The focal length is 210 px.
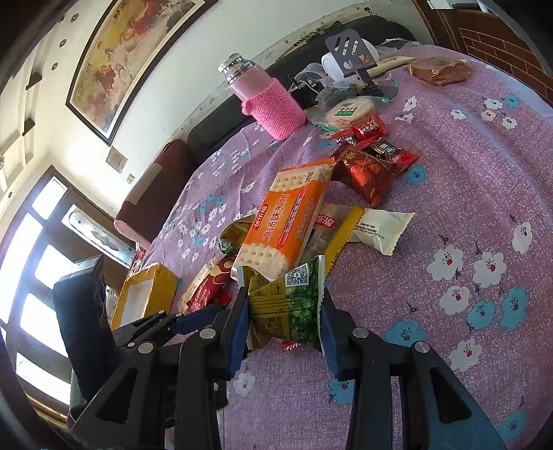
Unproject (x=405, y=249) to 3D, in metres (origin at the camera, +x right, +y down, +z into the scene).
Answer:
(0.085, 0.008, 0.129)

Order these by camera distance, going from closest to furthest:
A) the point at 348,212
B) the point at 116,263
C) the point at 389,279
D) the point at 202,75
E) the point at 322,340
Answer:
the point at 322,340, the point at 389,279, the point at 348,212, the point at 202,75, the point at 116,263

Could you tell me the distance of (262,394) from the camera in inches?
5.16

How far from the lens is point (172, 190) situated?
4.884 ft

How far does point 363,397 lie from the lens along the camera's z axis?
45 millimetres

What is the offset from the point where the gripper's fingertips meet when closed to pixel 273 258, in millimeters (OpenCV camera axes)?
(-7, -22, 24)

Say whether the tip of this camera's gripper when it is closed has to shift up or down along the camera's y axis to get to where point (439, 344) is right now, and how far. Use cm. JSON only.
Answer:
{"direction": "down", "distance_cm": 2.3}

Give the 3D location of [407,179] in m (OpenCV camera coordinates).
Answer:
(0.107, -0.050, 0.155)

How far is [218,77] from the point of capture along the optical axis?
124.1 centimetres

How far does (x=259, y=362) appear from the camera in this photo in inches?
5.94

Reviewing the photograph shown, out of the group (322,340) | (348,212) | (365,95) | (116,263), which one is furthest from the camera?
(116,263)

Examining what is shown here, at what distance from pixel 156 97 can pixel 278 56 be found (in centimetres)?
110.4

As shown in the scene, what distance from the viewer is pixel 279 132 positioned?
0.345 m

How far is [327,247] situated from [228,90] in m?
1.705

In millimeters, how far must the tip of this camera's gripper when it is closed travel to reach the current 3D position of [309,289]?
31

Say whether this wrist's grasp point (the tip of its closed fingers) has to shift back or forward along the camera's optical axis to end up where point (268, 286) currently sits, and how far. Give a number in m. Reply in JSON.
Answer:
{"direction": "back", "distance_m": 0.021}

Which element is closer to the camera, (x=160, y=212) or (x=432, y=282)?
(x=432, y=282)

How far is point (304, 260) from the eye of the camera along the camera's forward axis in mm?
158

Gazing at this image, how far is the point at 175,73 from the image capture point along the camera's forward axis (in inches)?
46.08

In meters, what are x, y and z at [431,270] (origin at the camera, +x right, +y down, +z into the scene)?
(0.094, 0.021, 0.110)

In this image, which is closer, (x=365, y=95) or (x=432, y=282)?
(x=432, y=282)

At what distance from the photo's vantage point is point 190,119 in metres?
1.532

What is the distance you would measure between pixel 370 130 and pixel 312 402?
0.251m

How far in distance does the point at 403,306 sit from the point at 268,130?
355mm

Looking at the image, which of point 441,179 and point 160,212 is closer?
point 441,179

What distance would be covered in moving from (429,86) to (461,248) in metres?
0.237

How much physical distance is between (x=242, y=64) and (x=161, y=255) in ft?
1.381
